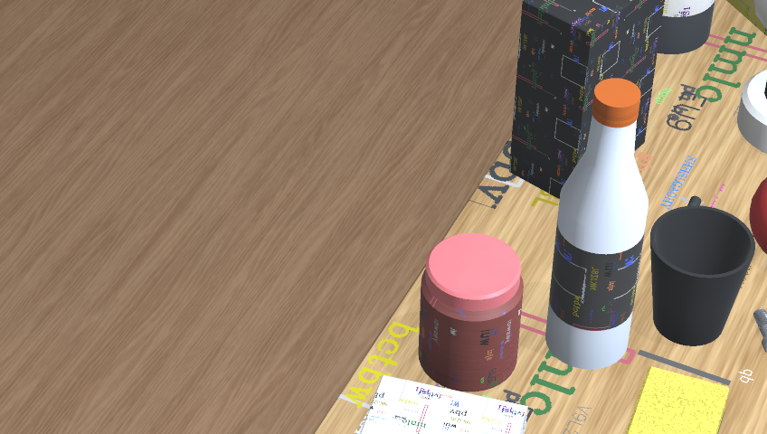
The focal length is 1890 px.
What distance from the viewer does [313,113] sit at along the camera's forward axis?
9.184 feet

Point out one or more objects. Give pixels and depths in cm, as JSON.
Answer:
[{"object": "bottle", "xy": [599, 237], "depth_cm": 126.5}]

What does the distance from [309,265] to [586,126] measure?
1.17 metres

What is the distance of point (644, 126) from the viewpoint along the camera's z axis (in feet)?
4.99

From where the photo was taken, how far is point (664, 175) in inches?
59.35

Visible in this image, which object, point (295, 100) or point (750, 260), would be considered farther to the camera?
point (295, 100)

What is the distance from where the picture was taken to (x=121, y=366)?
2425 millimetres

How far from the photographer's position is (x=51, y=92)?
2.83 meters

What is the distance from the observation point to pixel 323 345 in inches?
96.69

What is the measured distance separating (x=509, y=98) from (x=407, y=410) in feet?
5.19

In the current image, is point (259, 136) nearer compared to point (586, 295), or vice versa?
point (586, 295)

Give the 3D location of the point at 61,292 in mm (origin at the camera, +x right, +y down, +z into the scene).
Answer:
(-429, 101, 2521)

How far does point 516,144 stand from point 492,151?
1260 millimetres

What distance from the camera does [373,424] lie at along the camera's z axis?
1280mm

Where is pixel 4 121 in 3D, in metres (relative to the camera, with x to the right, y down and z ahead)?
(-0.557, -0.140, 2.776)

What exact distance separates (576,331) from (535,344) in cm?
5.0

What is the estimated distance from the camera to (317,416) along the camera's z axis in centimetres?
236.8
